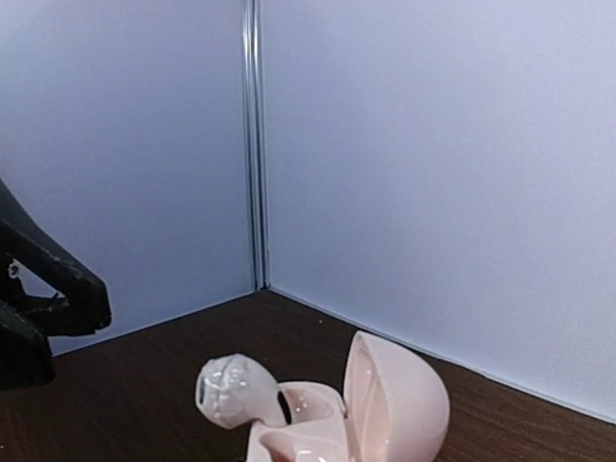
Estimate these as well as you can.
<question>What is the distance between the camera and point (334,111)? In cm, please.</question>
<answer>74.2 cm from the camera.</answer>
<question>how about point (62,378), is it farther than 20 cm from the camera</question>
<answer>yes</answer>
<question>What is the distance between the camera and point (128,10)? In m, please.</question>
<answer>Looks like 0.667 m.</answer>
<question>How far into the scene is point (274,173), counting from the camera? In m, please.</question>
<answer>Close to 0.895 m.</answer>
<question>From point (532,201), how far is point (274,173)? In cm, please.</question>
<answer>They're about 53.7 cm apart.</answer>
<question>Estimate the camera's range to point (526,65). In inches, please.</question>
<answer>Roughly 19.1 in.</answer>
